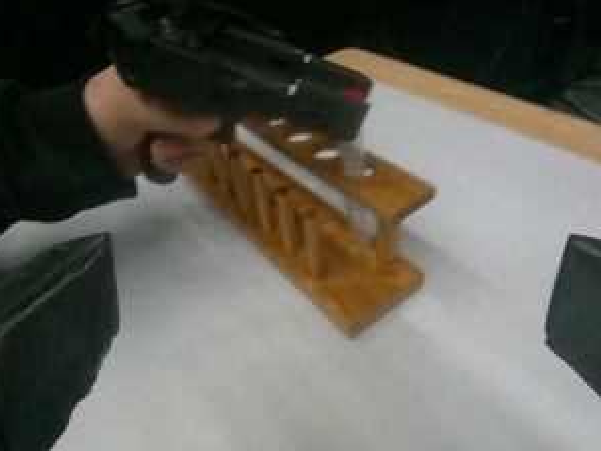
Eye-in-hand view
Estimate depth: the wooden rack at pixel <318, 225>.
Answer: 27.1 cm
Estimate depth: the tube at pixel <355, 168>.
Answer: 26.7 cm
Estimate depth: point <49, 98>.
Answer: 24.8 cm
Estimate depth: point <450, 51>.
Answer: 148.6 cm
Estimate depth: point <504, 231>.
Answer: 33.8 cm
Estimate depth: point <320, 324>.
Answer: 29.2 cm
